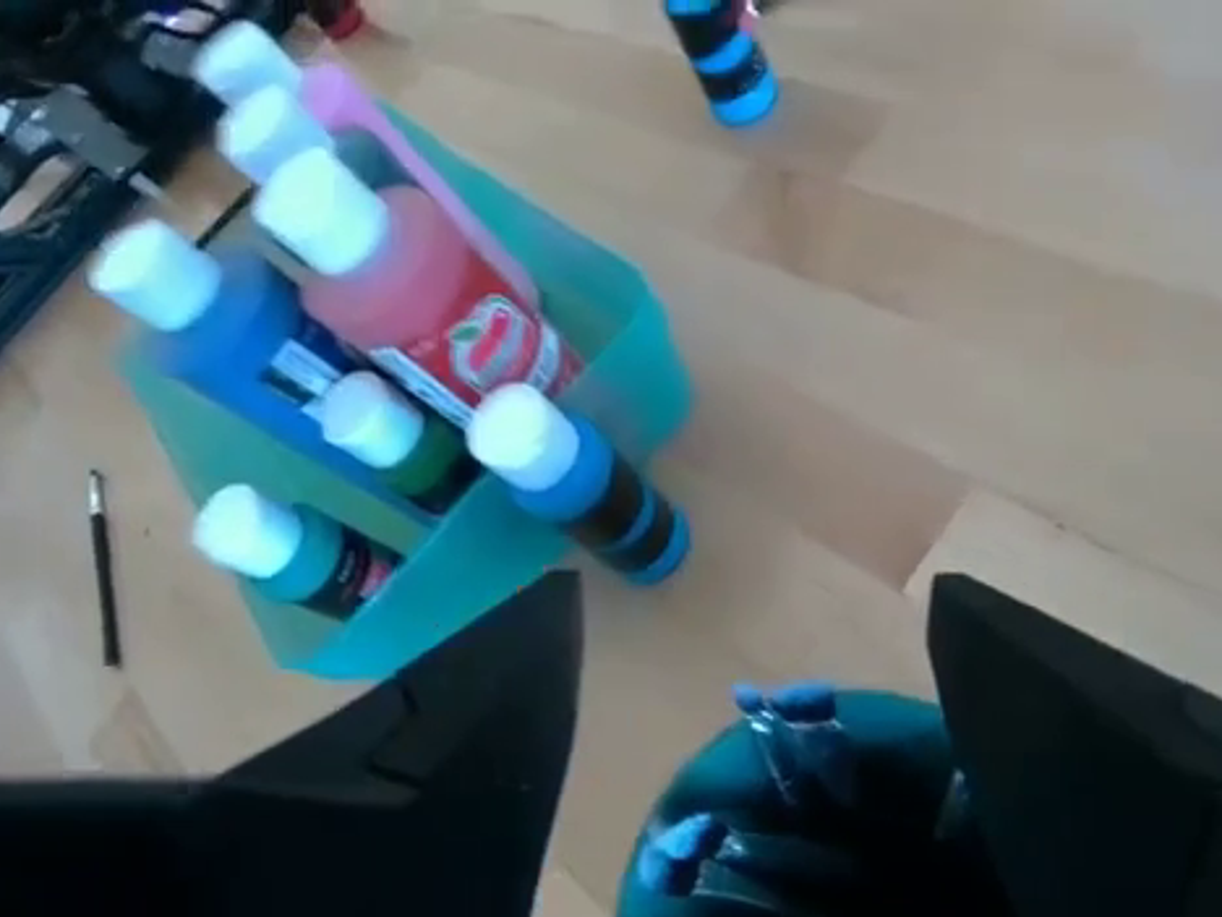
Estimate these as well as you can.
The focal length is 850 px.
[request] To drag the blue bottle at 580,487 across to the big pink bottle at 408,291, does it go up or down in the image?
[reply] up
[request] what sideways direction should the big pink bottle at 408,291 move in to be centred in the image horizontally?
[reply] right
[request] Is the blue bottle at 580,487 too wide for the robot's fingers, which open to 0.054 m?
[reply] nope
